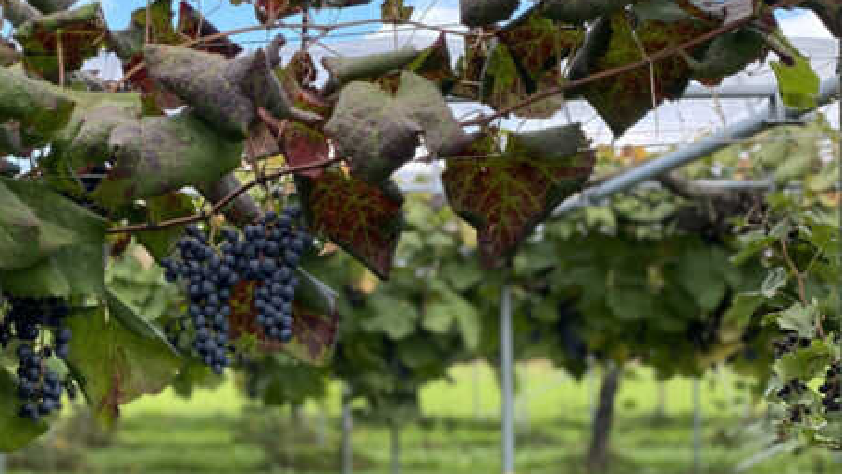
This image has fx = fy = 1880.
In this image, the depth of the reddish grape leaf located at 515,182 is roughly 1.7 meters.
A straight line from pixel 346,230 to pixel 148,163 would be 0.3 meters long.
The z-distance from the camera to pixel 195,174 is 1.5 meters.
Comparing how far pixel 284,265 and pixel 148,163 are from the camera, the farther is pixel 284,265.
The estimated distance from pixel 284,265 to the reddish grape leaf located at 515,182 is 0.2 meters.
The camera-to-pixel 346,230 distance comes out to 1.7 meters.
